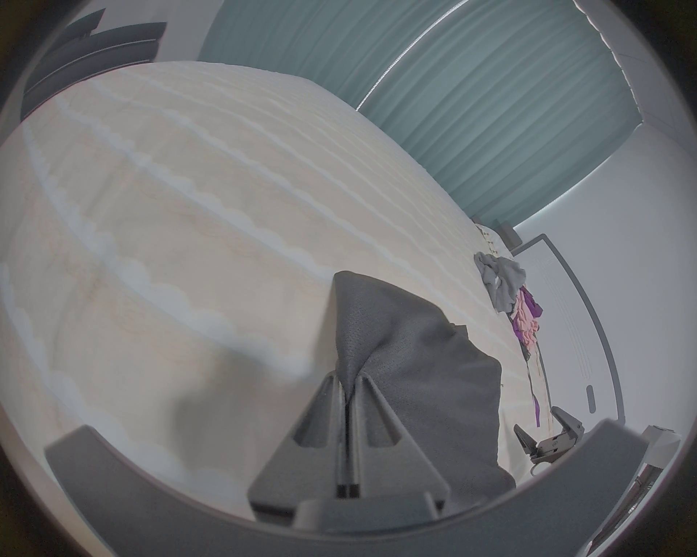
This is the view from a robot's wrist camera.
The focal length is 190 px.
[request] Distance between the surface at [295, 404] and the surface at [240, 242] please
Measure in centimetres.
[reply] roughly 11.2 centimetres
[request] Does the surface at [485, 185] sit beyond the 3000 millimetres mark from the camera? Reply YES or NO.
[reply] NO
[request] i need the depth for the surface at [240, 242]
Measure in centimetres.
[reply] roughly 12.2 centimetres
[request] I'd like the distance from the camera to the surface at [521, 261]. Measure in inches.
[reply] roughly 46.3 inches
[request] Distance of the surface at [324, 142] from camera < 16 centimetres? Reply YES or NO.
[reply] NO
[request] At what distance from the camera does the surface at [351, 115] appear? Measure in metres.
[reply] roughly 0.670 metres
